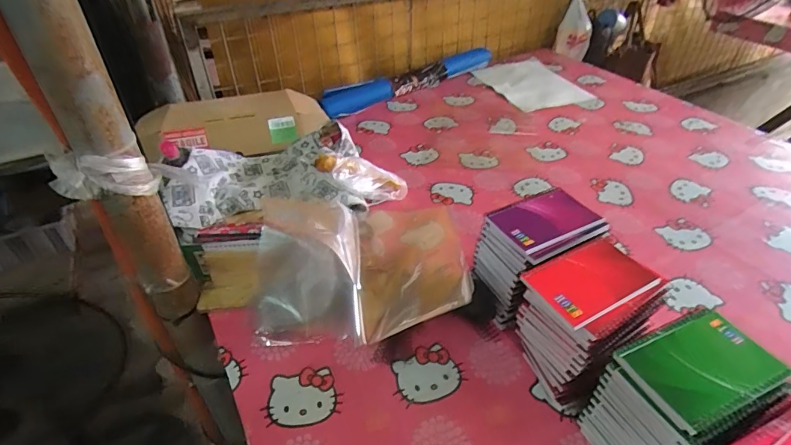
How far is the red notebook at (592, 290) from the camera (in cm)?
48.9
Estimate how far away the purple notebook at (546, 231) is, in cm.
57.1
